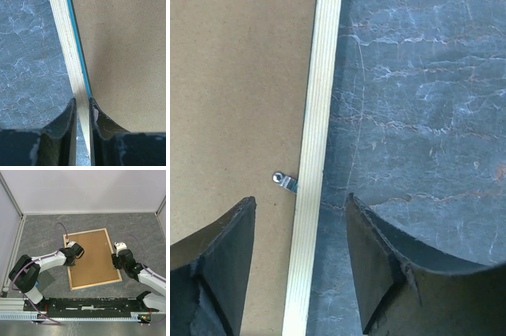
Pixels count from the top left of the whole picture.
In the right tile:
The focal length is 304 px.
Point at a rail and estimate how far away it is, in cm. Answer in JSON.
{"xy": [317, 119], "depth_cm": 19.8}
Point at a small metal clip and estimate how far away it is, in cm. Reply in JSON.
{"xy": [284, 180], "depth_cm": 20.1}
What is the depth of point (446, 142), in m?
0.206
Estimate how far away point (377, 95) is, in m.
0.204
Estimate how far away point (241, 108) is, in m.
0.202
